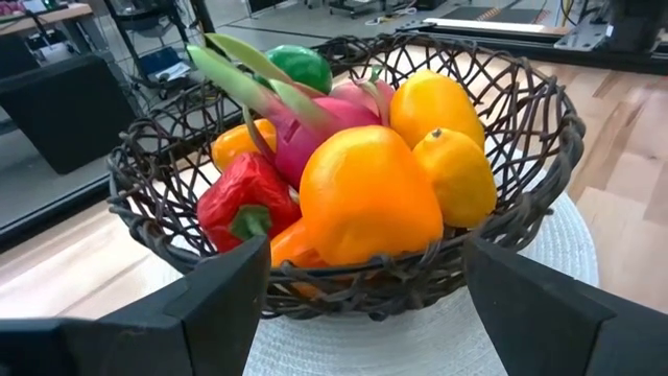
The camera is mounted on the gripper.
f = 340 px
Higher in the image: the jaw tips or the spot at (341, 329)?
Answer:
The jaw tips.
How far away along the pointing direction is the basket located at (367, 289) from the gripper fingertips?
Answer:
Around 3.0 centimeters.
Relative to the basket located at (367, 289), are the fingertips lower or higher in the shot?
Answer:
Higher.
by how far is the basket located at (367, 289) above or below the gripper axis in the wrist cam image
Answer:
3.7 centimeters down.
